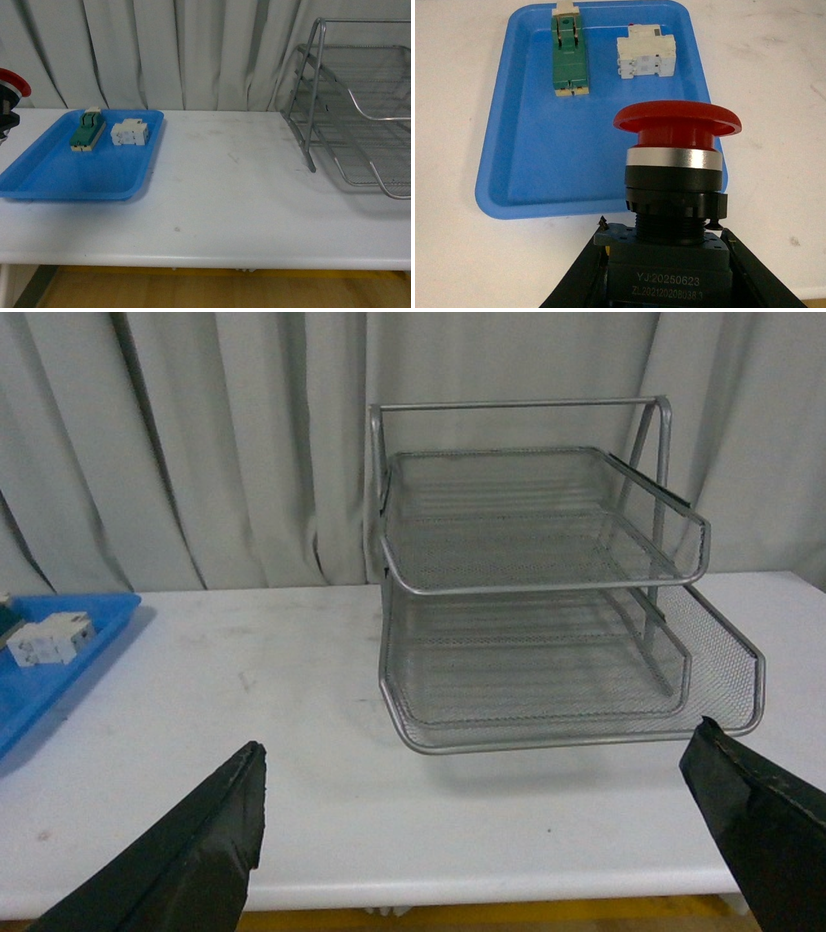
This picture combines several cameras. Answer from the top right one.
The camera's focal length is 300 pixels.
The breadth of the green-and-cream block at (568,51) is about 4.1 cm.
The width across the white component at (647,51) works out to 7.4 cm.
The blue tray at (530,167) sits 34.5 cm from the camera.
